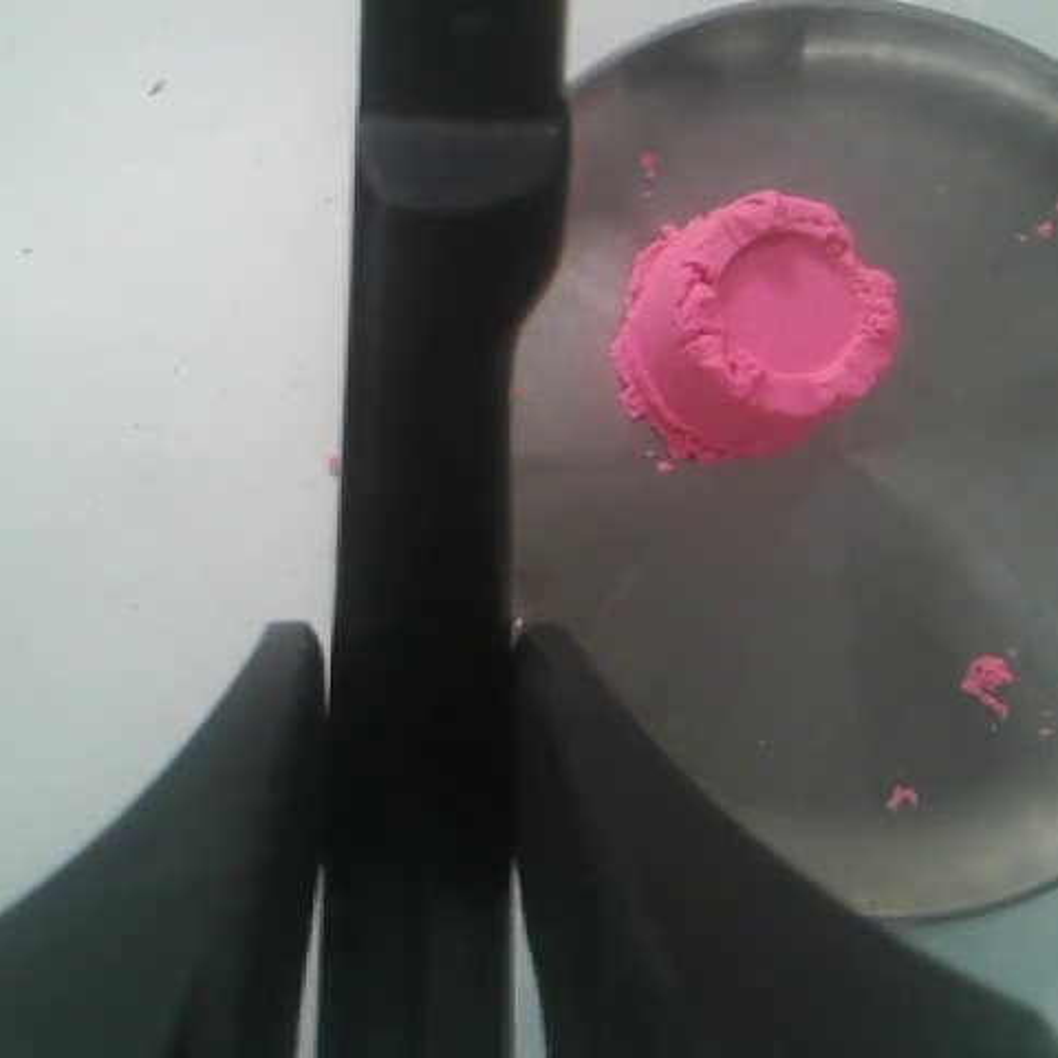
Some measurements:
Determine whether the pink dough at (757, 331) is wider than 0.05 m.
yes
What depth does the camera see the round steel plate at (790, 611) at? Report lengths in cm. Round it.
33 cm from the camera.
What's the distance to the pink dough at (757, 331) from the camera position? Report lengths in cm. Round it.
It's roughly 31 cm from the lens.
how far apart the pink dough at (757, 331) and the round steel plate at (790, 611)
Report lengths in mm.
It comes to 86 mm.
